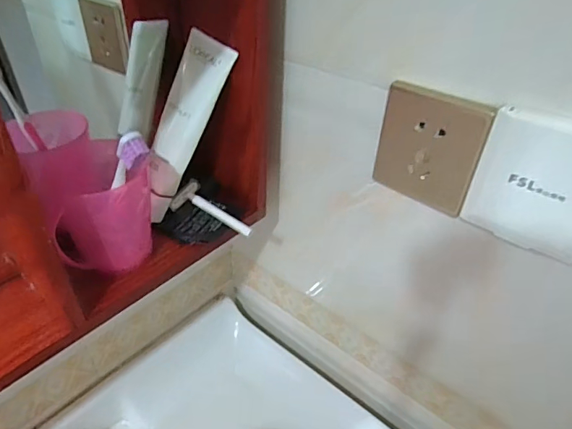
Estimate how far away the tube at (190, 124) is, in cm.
44.9
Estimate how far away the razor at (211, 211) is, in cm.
47.3
